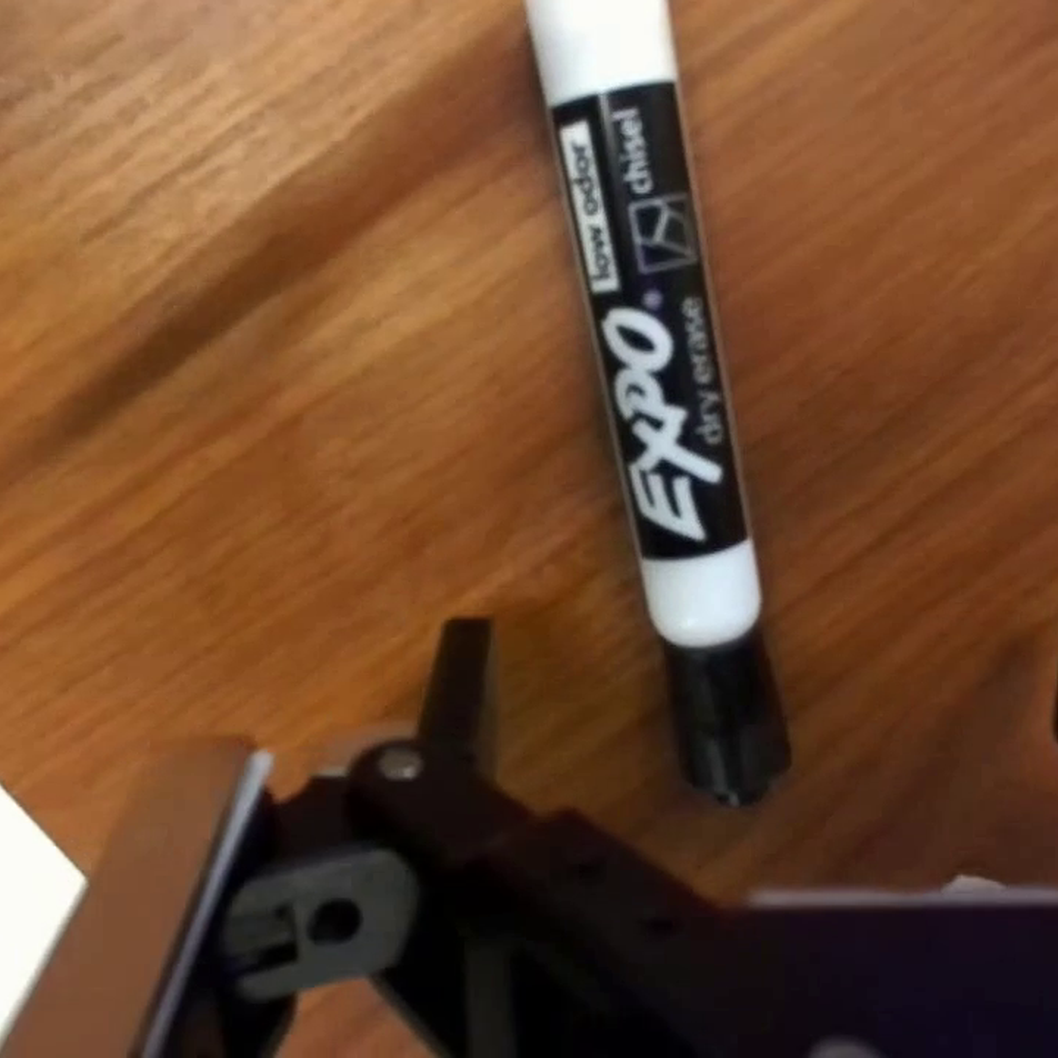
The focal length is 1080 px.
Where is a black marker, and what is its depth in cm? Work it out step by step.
Pixel: (670, 397)
Endpoints: (607, 408), (727, 386)
Span in the image = sqrt((727 - 607)^2 + (408 - 386)^2) = 122 px
Real span: about 1.7 cm
Distance from the camera = focal length * real span / span in the image = 1080 * 1.7 / 122 = 15.0 cm
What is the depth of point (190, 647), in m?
0.167
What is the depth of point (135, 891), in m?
0.092
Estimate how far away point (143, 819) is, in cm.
10.2
